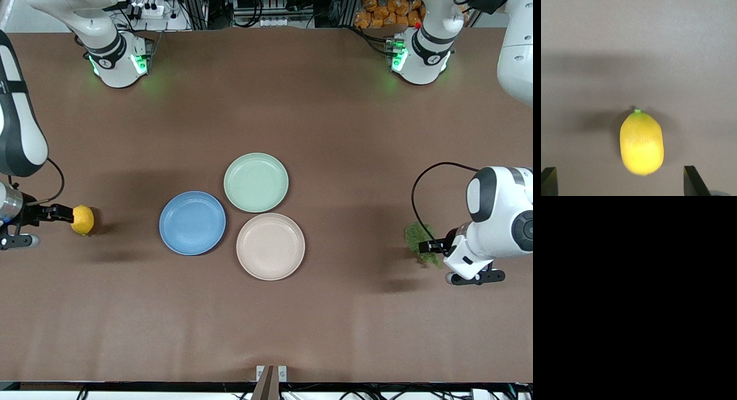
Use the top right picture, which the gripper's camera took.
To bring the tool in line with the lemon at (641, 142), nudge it right.
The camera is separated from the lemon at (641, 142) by 263 millimetres.
